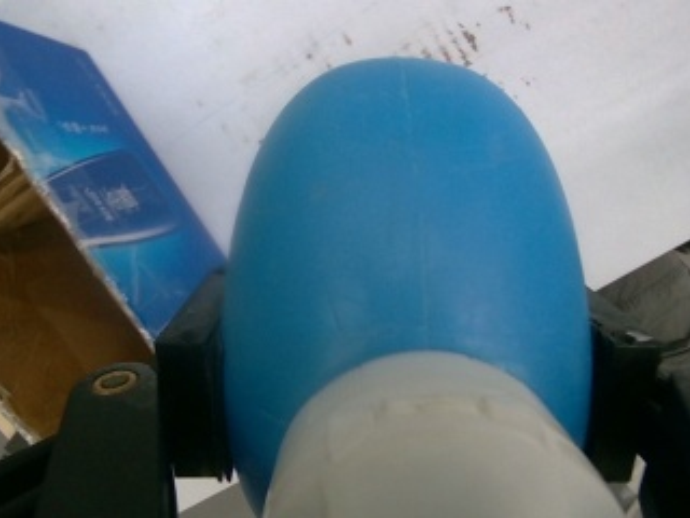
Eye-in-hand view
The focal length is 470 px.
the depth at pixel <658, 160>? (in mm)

385

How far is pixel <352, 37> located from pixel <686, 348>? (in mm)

476

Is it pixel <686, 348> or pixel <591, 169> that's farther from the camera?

pixel <686, 348>

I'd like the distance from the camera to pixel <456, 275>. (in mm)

69

